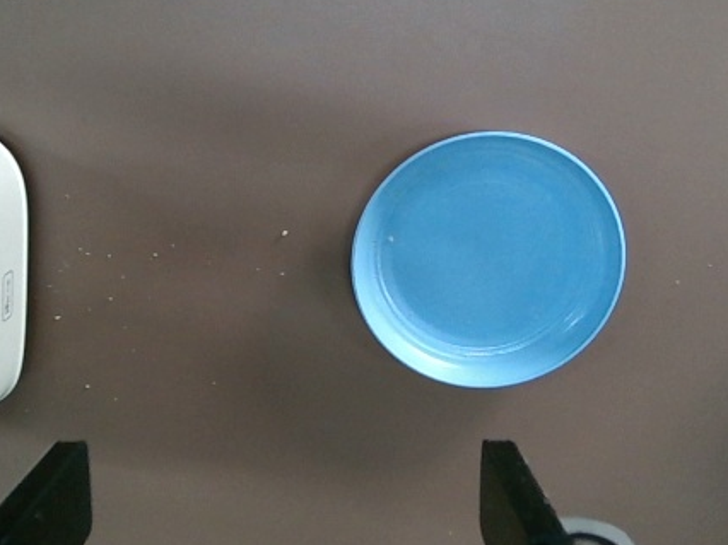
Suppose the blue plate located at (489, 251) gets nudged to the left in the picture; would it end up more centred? Yes
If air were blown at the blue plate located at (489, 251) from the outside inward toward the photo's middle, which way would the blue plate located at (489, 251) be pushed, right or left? Left
